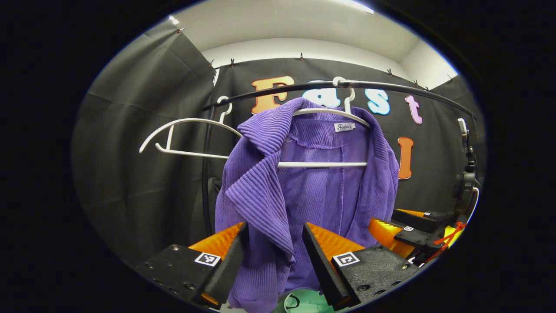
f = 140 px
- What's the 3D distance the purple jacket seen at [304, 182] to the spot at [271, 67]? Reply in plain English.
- Straight-line distance, the purple jacket seen at [304, 182] to the spot at [271, 67]: 1.018 m.
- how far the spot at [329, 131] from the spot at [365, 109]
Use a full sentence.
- The distance separating the spot at [329, 131] and the spot at [365, 109] is roughly 0.701 m.
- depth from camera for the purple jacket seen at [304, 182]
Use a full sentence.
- The depth of the purple jacket seen at [304, 182] is 0.208 m.
